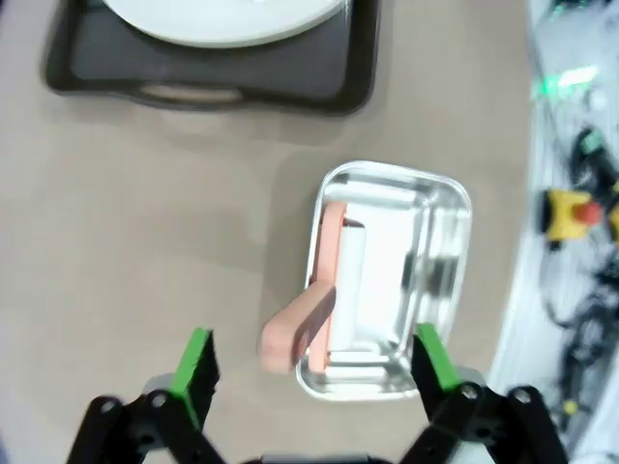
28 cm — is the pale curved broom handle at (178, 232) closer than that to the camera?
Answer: Not in this picture.
